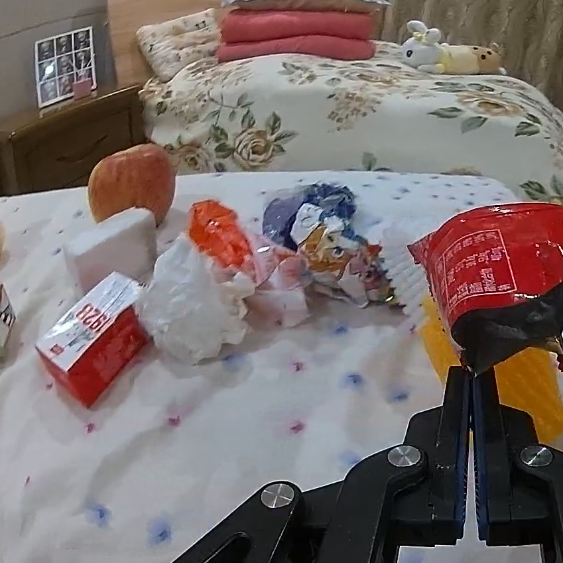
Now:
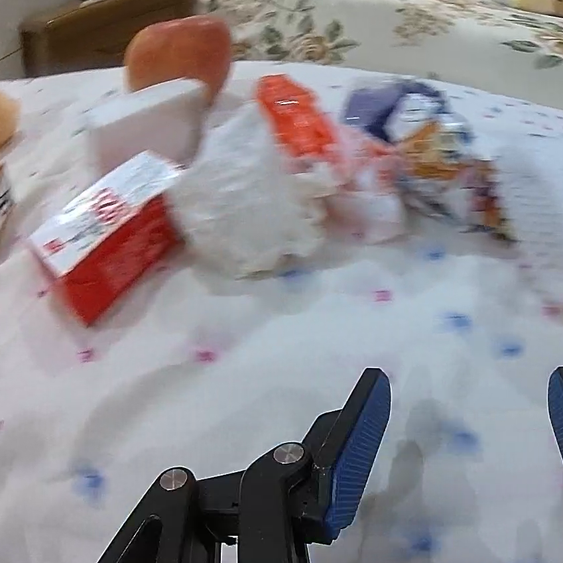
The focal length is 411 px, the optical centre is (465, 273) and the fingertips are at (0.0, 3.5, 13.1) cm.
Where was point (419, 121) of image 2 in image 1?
[312, 226]
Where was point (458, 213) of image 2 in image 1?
[353, 294]
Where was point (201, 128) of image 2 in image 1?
[155, 246]
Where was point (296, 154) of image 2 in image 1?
[223, 266]
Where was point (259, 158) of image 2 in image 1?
[193, 275]
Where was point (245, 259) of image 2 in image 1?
[194, 350]
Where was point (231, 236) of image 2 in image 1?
[183, 334]
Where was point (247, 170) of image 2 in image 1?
[186, 285]
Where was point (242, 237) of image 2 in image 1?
[191, 334]
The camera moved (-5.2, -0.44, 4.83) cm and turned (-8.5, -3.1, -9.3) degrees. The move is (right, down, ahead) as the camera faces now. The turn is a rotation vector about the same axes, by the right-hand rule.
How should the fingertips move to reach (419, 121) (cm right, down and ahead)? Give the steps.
Same point in image 1: (312, 226)
Lens distortion: too large to triangulate
Depth by eye ≈ 19.4 cm
Right of the camera ≈ -2.3 cm
Down from the camera ≈ -7.6 cm
From the fingertips = (right, down, depth) − fingertips = (-2.3, -7.6, 19.4) − (0.0, 3.5, 13.1) = (-2.3, -11.1, 6.3) cm
Would closing now pinch that exact spot? no
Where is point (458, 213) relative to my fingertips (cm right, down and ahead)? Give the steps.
Same point in image 1: (353, 294)
Lens distortion: small
Corrected for the turn = (353, 294) rotated by (8.5, 3.1, 9.3) degrees = (379, 217)
Shift in x = 379 − 458 = -79 px
Pixels from centre = 379 − 465 = -86 px
Depth = (focal length × move right − pixels from centre × move ahead) ÷ shift = (411 × (-5.2) − (-86) × 4.83) ÷ (-79) = (-2137.2 − (-415.38)) ÷ (-79) = -1721.82 ÷ (-79) = 21.8 cm
Right of the camera = (x − centre x) × depth ÷ focal length = (458 − 465) × 21.8 ÷ 411 = -0.4 cm
Down from the camera = (y − centre y) × depth ÷ focal length = (213 − 273) × 21.8 ÷ 411 = -3.2 cm
From the fingertips = (right, down, depth) − fingertips = (-0.4, -3.2, 21.8) − (0.0, 3.5, 13.1) = (-0.4, -6.7, 8.7) cm
Would closing now pinch that exact spot? no
